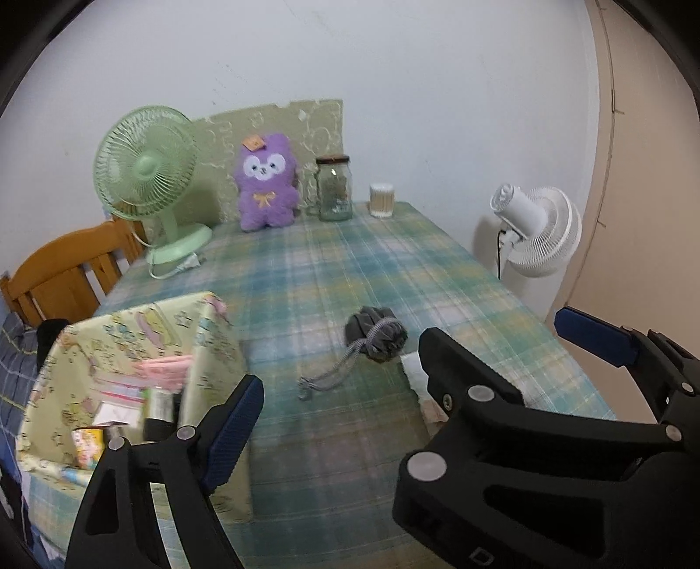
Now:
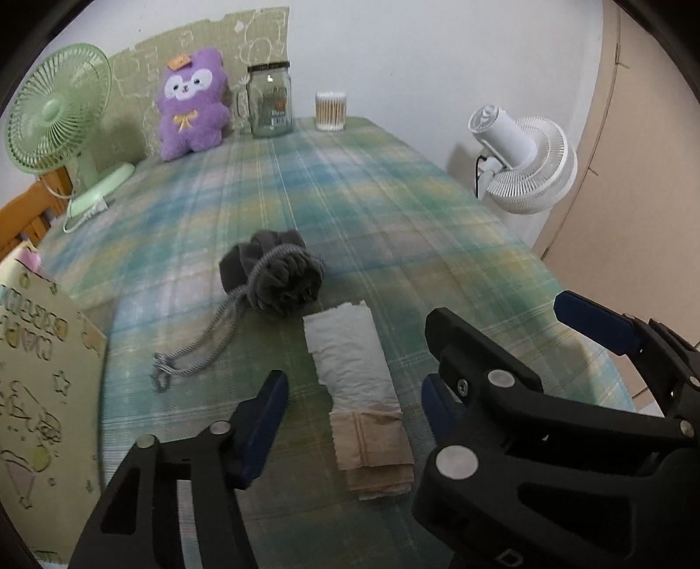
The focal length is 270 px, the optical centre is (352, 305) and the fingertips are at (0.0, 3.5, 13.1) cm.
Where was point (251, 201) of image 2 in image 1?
[341, 282]
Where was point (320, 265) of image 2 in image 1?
[406, 329]
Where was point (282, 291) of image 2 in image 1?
[390, 342]
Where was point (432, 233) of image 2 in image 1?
[464, 306]
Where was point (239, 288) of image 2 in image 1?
[359, 340]
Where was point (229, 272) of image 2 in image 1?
[349, 331]
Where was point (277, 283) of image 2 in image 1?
[387, 338]
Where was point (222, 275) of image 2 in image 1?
[345, 332]
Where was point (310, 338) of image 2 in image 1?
[406, 367]
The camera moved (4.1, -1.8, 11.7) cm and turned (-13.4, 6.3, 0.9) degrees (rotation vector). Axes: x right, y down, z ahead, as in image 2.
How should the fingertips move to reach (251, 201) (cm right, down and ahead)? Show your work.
In image 1: (341, 282)
Lens distortion: too large to triangulate
Estimated depth ≈ 23.5 cm
Right of the camera ≈ -9.8 cm
Down from the camera ≈ -10.1 cm
Offset = (right, down, depth) - fingertips = (-9.8, -10.1, 23.5) - (0.0, 3.5, 13.1) = (-9.8, -13.6, 10.4) cm
If I closed now, would that point be between the fingertips? no
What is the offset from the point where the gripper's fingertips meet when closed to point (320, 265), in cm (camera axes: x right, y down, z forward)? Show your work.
In image 1: (406, 329)
Lens distortion: small
Without the rotation = (406, 329) rotated by (13.4, -6.3, -0.9) degrees = (376, 265)
Disparity in x = 376 - 320 = 56 px
Pixels from centre = 376 - 352 = 24 px
Depth = (focal length * move right - pixels from centre * move ahead) / disparity = (270 * 4.1 - 24 * 11.7) / 56 = (1107 - 280.8) / 56 = 826.2 / 56 = 14.8 cm
Right of the camera = (x - centre x) * depth / focal length = (320 - 352) * 14.8 / 270 = -1.8 cm
Down from the camera = (y - centre y) * depth / focal length = (265 - 305) * 14.8 / 270 = -2.2 cm
Offset = (right, down, depth) - fingertips = (-1.8, -2.2, 14.8) - (0.0, 3.5, 13.1) = (-1.8, -5.7, 1.7) cm
If I closed now, would that point be between the fingertips? no
